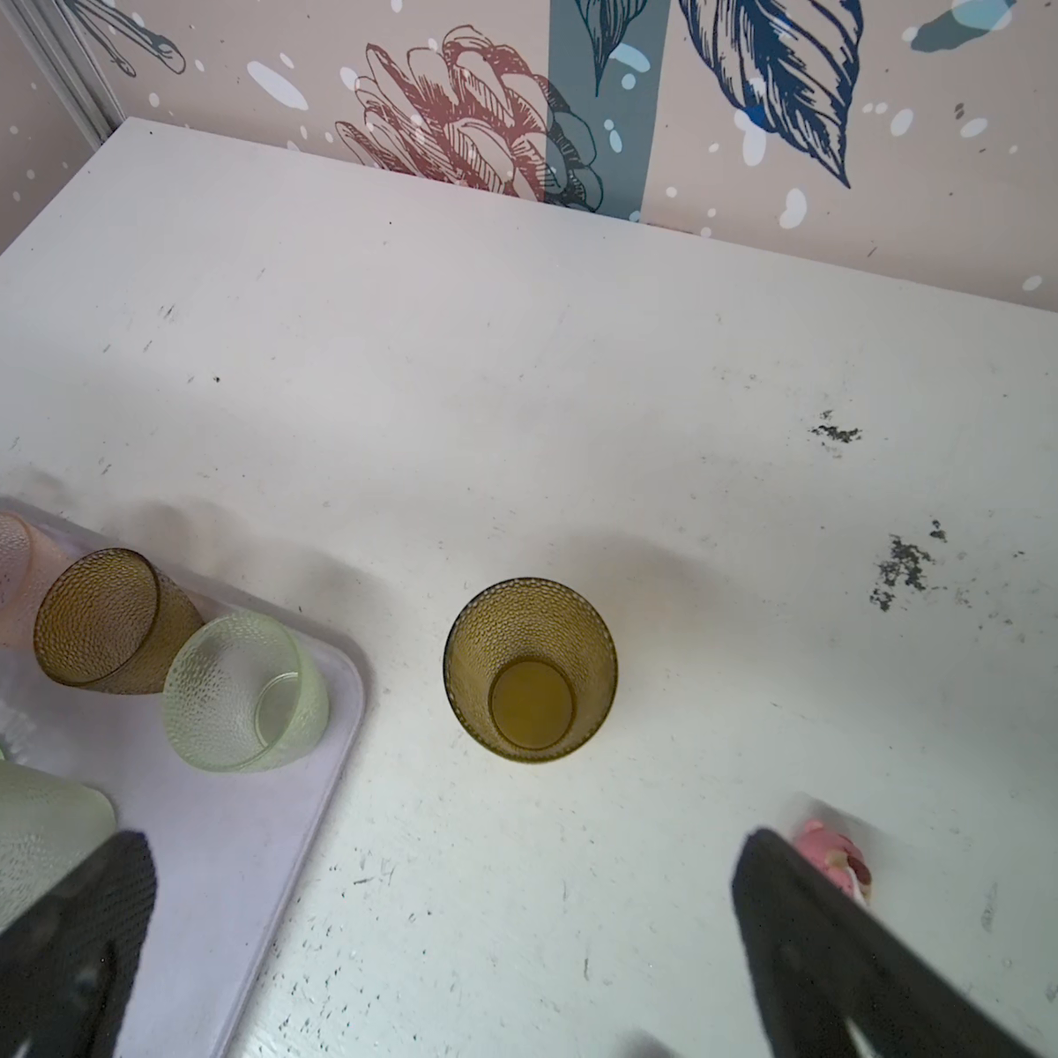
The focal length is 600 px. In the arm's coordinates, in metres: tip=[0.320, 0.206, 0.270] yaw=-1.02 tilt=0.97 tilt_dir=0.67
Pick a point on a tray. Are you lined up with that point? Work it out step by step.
Tray: at (232, 825)
Spot straight below the gripper: (519, 858)
Error right in the picture ≈ -0.165 m
Error up in the picture ≈ 0.017 m
Picture right, in the arm's axes = (cos(yaw), sin(yaw)) = (cos(-1.02), sin(-1.02)) = (0.523, -0.852)
Picture up, in the arm's axes = (-sin(yaw), cos(yaw)) = (0.852, 0.523)
Move = error right × picture right + error up × picture up = -0.165 × (0.523, -0.852) + 0.017 × (0.852, 0.523) = (-0.072, 0.149) m
Goal = tip + move = (0.320, 0.206) + (-0.072, 0.149) = (0.248, 0.355) m
Length of the move = √((-0.072)² + 0.149²) = 0.165 m
Lined up (within 0.02 m)? 0.165 ≥ 0.02, so no
